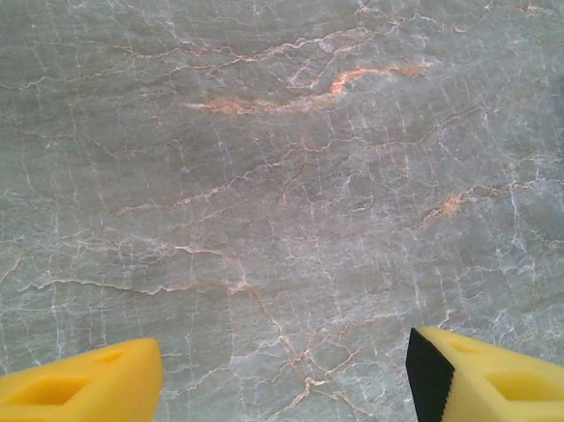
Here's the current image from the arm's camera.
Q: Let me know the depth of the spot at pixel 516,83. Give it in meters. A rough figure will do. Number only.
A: 0.31
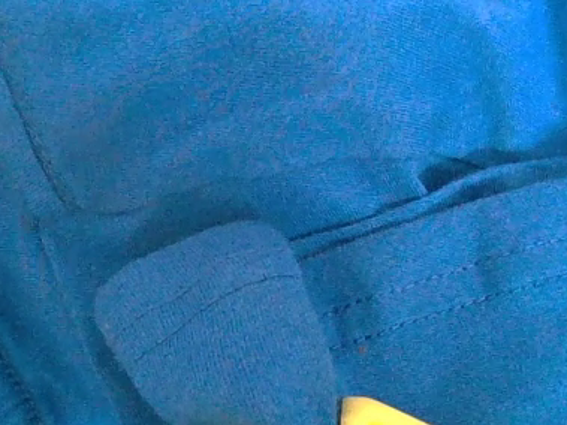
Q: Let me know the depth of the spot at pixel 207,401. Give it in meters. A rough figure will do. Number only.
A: 0.09
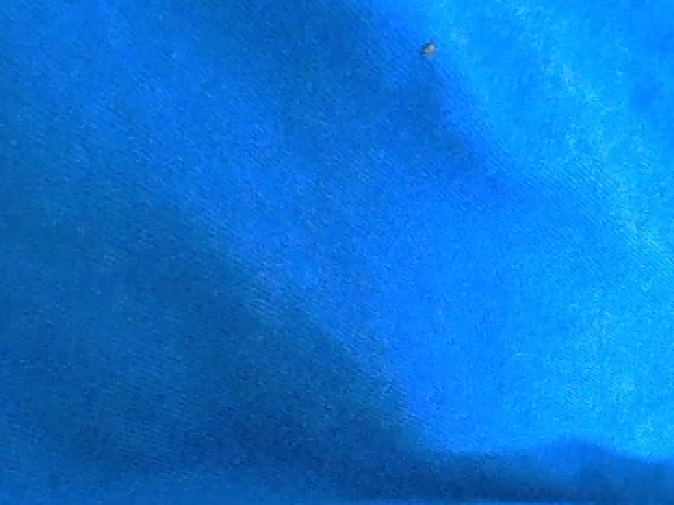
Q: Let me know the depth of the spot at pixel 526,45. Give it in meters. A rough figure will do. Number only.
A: 0.10
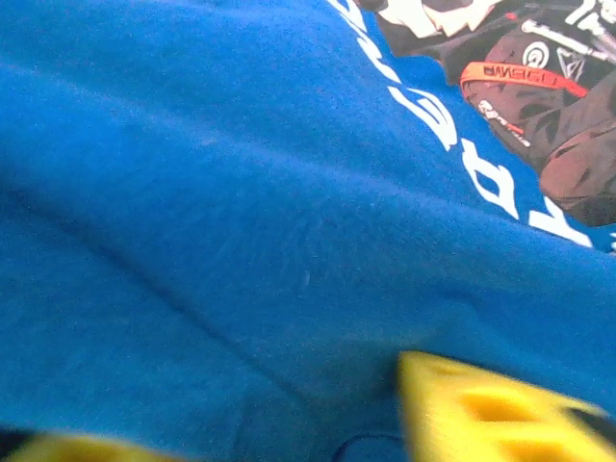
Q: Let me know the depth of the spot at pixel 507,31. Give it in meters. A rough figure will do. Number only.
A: 0.17
